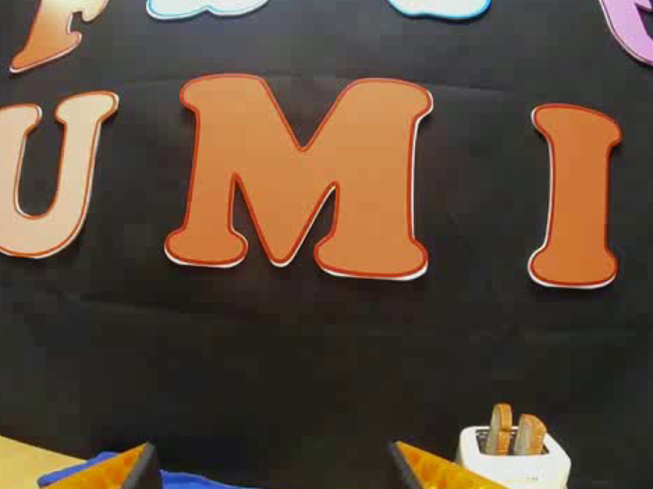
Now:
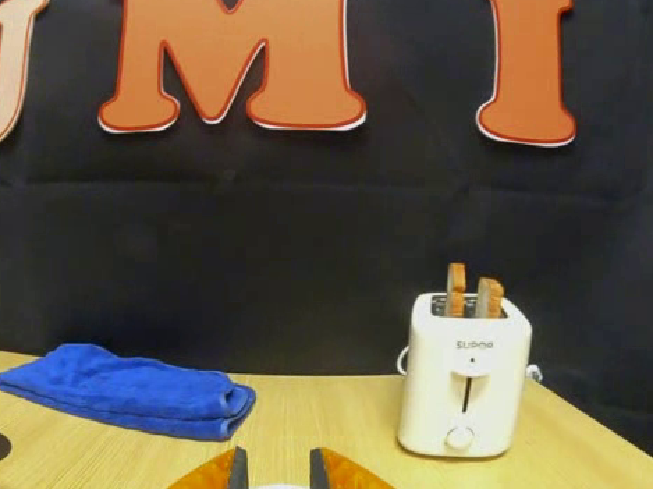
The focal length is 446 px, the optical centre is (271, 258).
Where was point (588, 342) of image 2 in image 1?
[616, 462]
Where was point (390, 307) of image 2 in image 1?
[435, 437]
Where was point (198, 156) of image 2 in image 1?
[260, 290]
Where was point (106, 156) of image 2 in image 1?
[167, 278]
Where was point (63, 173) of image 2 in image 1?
[121, 290]
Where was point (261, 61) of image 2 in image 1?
[331, 206]
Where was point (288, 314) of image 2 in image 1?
[336, 443]
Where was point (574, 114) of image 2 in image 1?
[616, 254]
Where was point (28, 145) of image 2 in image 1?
[88, 258]
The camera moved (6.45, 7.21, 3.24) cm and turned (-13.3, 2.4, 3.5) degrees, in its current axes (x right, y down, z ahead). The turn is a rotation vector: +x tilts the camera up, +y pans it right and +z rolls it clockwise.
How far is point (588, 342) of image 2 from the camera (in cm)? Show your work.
Match in image 1: (616, 462)
Lens distortion: too large to triangulate
Depth: about 60.7 cm
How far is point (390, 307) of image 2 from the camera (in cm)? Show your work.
Match in image 1: (435, 437)
Lens distortion: too large to triangulate
Depth: about 66.6 cm
